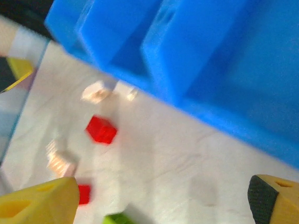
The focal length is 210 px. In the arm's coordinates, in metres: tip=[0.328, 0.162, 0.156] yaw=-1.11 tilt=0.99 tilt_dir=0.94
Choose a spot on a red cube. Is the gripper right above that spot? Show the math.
Red cube: at (100, 130)
Spot straight below the gripper: (248, 188)
Error right in the picture ≈ -0.200 m
Error up in the picture ≈ 0.087 m
Picture right, in the arm's axes = (cos(yaw), sin(yaw)) = (cos(-1.11), sin(-1.11)) = (0.445, -0.896)
Picture up, in the arm's axes = (-sin(yaw), cos(yaw)) = (0.896, 0.445)
Move = error right × picture right + error up × picture up = -0.200 × (0.445, -0.896) + 0.087 × (0.896, 0.445) = (-0.011, 0.218) m
Goal = tip + move = (0.328, 0.162) + (-0.011, 0.218) = (0.317, 0.380) m
Length of the move = √((-0.011)² + 0.218²) = 0.218 m
Lined up (within 0.02 m)? 0.218 ≥ 0.02, so no
